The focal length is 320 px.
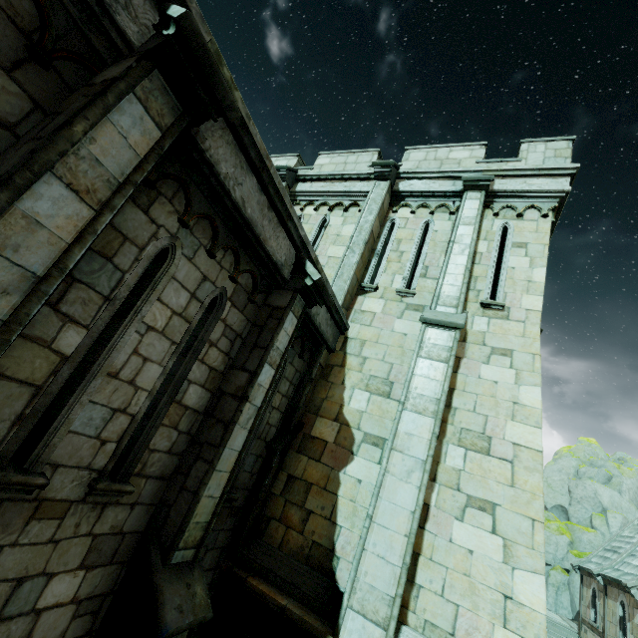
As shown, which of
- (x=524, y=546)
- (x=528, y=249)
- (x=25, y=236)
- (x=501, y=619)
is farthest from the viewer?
(x=528, y=249)

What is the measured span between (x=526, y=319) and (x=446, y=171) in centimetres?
493

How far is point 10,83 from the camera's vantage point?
220 centimetres

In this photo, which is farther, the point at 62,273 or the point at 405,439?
the point at 405,439

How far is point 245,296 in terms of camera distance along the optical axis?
4.79 m

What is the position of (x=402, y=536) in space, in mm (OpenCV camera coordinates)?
(1269, 3321, 4863)

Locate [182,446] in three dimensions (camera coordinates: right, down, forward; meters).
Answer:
(-1.79, 1.67, 4.19)

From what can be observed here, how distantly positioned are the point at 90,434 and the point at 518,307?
25.3 feet

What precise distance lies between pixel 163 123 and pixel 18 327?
1.96 metres

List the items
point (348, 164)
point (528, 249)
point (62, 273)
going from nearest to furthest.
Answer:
point (62, 273)
point (528, 249)
point (348, 164)

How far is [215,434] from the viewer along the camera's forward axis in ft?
13.8

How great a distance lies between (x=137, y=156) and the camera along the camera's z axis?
8.48 ft

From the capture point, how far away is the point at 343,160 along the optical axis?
36.6 ft

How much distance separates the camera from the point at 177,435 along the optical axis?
13.4 ft

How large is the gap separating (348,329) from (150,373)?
16.5 ft

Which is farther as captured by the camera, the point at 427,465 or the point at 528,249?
the point at 528,249

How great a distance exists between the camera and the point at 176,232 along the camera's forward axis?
356 cm

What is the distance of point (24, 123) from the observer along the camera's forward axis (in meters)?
2.30

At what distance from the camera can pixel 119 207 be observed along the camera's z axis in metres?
2.53

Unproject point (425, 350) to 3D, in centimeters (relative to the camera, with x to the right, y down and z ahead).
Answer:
(215, 64, 647)

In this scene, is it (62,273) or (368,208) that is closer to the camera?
(62,273)

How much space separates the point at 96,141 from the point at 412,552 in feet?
20.1

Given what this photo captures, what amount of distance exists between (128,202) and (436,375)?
5.55m
